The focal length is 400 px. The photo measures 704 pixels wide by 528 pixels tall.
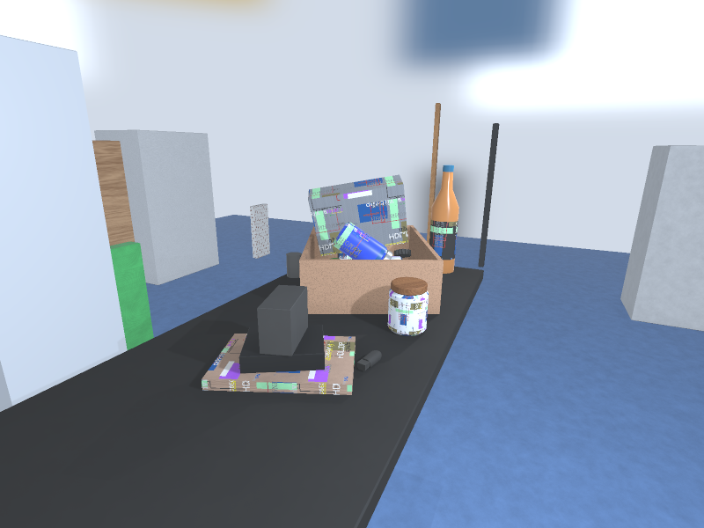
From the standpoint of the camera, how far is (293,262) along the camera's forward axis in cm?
107.3

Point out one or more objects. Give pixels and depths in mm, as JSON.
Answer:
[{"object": "box", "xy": [360, 209], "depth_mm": 976}, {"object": "jar", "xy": [407, 306], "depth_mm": 734}, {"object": "plug", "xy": [369, 360], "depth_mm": 639}, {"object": "bottle", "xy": [445, 221], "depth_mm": 1096}]

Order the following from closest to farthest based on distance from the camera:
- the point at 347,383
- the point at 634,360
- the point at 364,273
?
the point at 347,383 < the point at 364,273 < the point at 634,360

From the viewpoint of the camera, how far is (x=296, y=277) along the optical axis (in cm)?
108.6

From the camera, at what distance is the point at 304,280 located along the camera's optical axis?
2.729 ft

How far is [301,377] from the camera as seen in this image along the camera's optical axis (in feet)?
1.926

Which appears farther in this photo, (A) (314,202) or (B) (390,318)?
(A) (314,202)

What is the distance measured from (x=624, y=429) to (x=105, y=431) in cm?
200.7

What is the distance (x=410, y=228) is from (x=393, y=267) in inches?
15.43

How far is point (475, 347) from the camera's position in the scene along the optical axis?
7.998 feet

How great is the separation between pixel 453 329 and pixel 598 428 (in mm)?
1424

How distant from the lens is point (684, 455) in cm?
158.6

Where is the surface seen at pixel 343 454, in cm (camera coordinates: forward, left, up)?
(46.3, 1.0, -22.3)

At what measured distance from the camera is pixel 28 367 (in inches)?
60.91

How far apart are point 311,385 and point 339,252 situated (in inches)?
20.22

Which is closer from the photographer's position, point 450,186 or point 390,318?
point 390,318

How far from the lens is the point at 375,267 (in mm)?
826

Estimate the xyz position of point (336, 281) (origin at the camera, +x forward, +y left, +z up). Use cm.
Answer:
(83.3, 3.2, -3.6)
